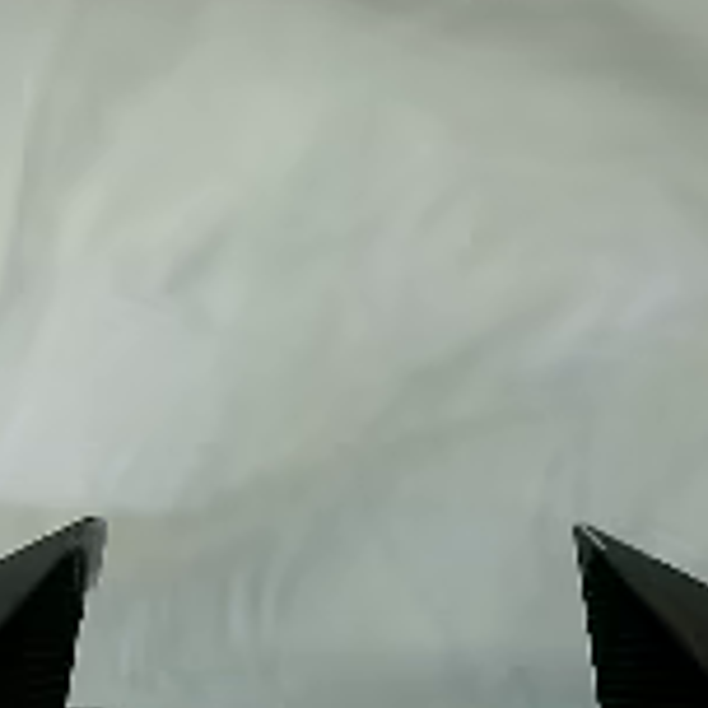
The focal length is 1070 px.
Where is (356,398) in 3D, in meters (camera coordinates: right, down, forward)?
(0.001, 0.011, 0.257)

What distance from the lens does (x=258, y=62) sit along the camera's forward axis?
237 millimetres

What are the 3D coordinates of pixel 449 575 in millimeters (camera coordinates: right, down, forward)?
(24, 56, 266)

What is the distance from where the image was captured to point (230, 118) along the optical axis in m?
0.243

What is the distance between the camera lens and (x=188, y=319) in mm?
263

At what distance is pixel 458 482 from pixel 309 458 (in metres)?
0.038

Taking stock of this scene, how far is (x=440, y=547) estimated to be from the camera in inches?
10.42

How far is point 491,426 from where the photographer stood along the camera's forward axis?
0.821 feet

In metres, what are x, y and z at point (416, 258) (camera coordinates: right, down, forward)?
(0.014, -0.021, 0.242)

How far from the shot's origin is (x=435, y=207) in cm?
23.7

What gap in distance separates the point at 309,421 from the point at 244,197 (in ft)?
0.185

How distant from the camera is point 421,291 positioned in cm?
24.4

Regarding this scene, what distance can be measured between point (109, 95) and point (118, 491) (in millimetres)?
103

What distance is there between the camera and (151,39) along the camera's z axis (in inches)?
9.54

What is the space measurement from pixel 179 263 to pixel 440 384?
0.227 feet

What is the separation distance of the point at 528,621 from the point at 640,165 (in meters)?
0.114

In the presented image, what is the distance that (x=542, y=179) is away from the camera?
9.03 inches

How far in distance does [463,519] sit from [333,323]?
0.190 feet
